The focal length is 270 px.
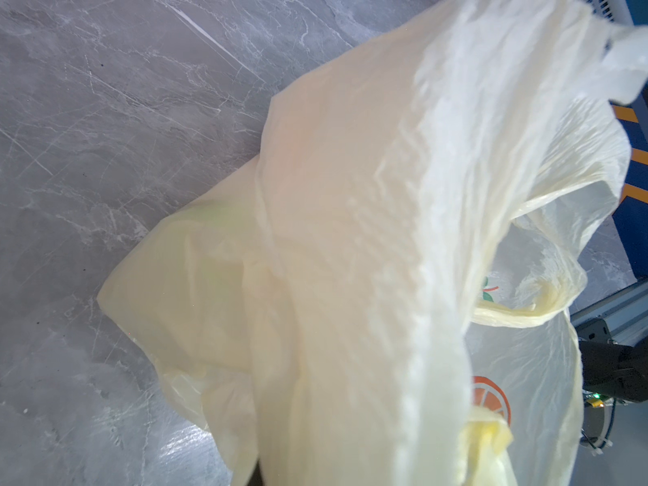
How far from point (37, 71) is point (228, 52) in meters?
0.190

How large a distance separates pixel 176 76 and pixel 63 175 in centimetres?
14.9

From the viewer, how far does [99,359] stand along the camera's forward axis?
21.9cm

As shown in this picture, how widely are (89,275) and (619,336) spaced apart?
2.476ft

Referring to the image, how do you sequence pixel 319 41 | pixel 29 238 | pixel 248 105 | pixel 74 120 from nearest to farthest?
pixel 29 238 → pixel 74 120 → pixel 248 105 → pixel 319 41

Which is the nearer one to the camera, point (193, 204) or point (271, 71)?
point (193, 204)

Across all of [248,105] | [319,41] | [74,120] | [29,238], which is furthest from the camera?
[319,41]

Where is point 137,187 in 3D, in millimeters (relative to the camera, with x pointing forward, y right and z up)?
(252, -185, 51)

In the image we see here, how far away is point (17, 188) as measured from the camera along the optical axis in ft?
0.700

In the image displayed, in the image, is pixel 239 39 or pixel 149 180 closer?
pixel 149 180

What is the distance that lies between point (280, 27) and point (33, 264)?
0.368m

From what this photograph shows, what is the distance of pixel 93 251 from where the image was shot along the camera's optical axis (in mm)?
229

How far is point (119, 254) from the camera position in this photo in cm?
23.7

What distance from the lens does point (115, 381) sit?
221mm

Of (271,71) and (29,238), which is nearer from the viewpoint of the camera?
(29,238)

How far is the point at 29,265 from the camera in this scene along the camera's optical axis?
20.9 centimetres

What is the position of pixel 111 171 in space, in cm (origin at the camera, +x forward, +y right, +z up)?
(24.5, -20.7, 6.6)

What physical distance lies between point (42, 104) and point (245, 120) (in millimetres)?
192

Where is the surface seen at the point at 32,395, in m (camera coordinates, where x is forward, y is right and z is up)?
(0.198, -0.235, -0.115)

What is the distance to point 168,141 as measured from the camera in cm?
27.1

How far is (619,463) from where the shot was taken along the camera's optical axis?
44.8 cm

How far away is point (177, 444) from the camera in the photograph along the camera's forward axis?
0.765ft

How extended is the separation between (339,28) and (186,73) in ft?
0.751
